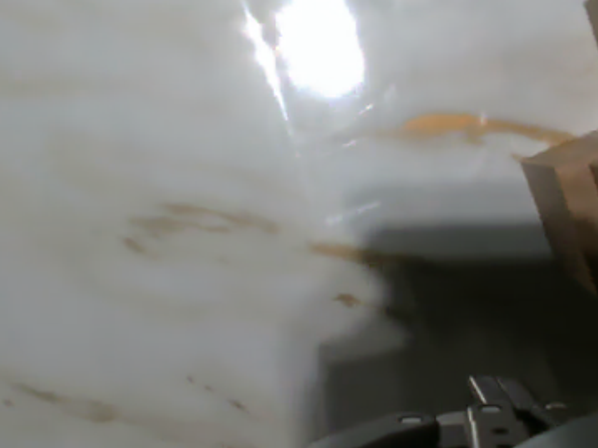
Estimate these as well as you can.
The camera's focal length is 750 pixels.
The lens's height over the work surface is 0.37 m.
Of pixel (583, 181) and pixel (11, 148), pixel (583, 181) is higher.
